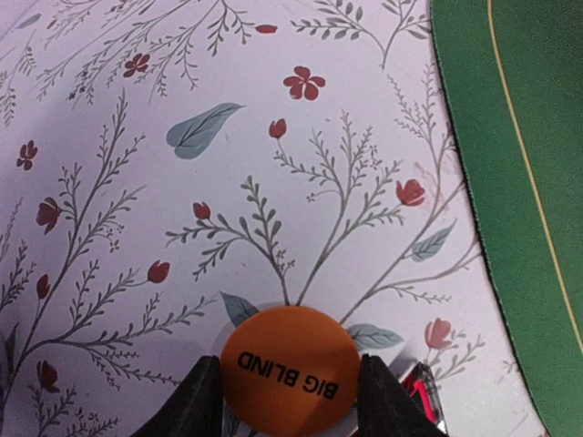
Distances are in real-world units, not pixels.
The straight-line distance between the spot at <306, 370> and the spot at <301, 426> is 2.1 centimeters.
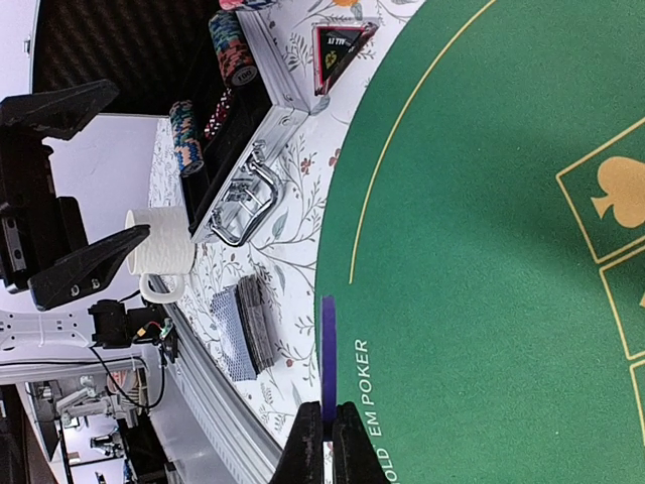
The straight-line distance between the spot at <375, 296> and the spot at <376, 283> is 0.8 centimeters.
